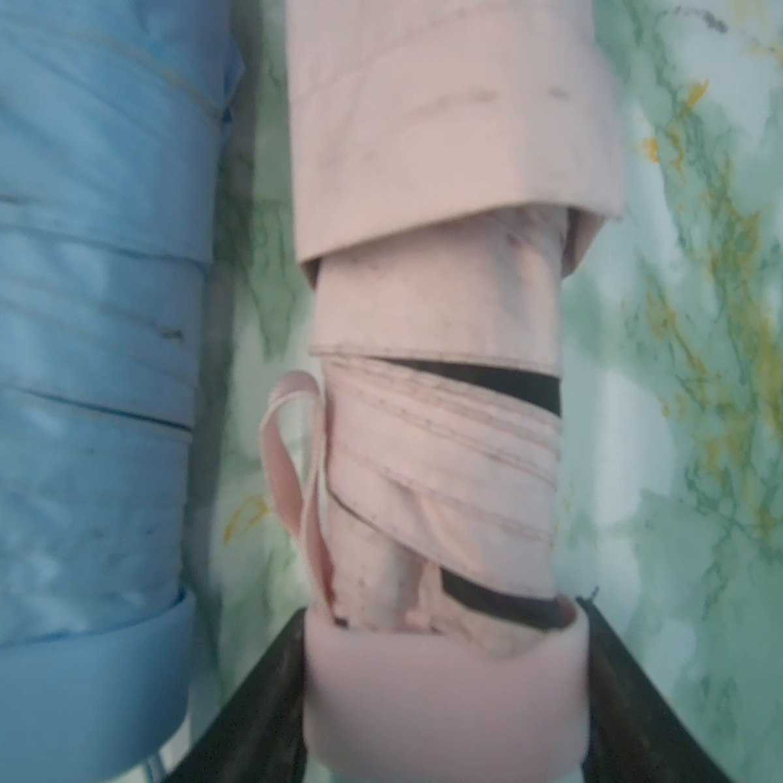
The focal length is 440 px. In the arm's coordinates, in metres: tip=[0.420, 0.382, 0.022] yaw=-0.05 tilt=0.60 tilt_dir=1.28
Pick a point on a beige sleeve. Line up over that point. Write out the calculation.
Beige sleeve: pixel (451, 102)
Spot straight below the gripper: (428, 632)
Error right in the image ~ -0.004 m
Error up in the image ~ 0.087 m
Image right, in the arm's axes = (cos(yaw), sin(yaw)) = (cos(-0.05), sin(-0.05)) = (0.999, -0.050)
Image up, in the arm's axes = (-sin(yaw), cos(yaw)) = (0.050, 0.999)
Move = error right * image right + error up * image up = -0.004 * (0.999, -0.050) + 0.087 * (0.050, 0.999) = (0.000, 0.087) m
Target = tip + move = (0.420, 0.382) + (0.000, 0.087) = (0.420, 0.469) m
Length of the move = sqrt(0.000**2 + 0.087**2) = 0.087 m
Lined up before moving (within 0.02 m)? 0.087 >= 0.02, so no
